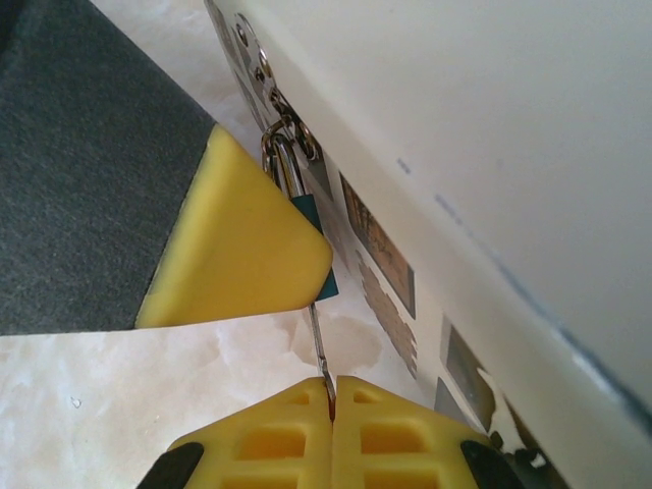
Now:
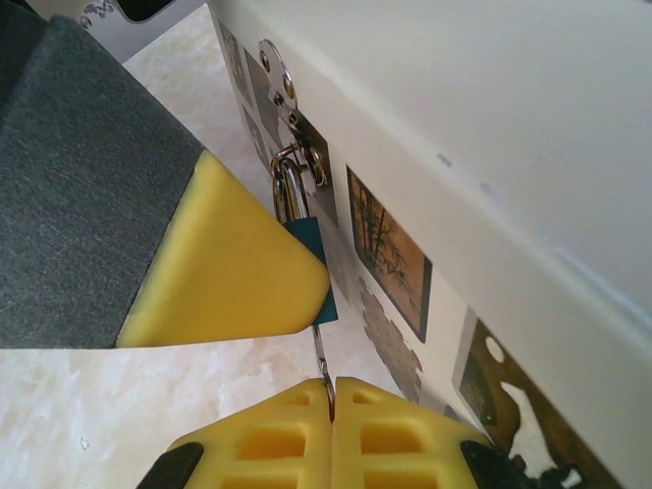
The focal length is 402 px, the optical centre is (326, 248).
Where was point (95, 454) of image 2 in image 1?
[90, 410]
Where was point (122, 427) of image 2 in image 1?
[116, 380]
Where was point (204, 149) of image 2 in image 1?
moved
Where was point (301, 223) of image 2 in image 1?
moved
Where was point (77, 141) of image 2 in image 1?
moved
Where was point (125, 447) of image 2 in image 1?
[123, 398]
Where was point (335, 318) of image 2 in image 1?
moved
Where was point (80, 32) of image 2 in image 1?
moved
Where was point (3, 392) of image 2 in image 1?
out of view
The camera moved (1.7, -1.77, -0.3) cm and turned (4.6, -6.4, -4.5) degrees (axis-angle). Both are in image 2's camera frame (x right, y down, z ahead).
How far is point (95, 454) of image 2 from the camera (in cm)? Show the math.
In image 1: (90, 410)
Lens distortion: small
With the camera's turn undone = (90, 410) rotated by (-4.6, 6.4, 4.5) degrees = (128, 421)
Disparity in x = 128 - 95 = 33 px
Pixels from centre = 128 - 326 = -198 px
Depth = (focal length · move right - pixels from centre · move ahead) / disparity = (402 · 1.7 - (-198) · (-0.3)) / 33 = (683.4 - 59.4) / 33 = 624 / 33 = 18.9 cm
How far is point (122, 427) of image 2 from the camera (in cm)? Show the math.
In image 1: (116, 380)
Lens distortion: small
With the camera's turn undone = (116, 380) rotated by (-4.6, 6.4, 4.5) degrees = (155, 394)
Disparity in x = 155 - 122 = 33 px
Pixels from centre = 155 - 326 = -171 px
Depth = (focal length · move right - pixels from centre · move ahead) / disparity = (402 · 1.7 - (-171) · (-0.3)) / 33 = (683.4 - 51.3) / 33 = 632.1 / 33 = 19.2 cm
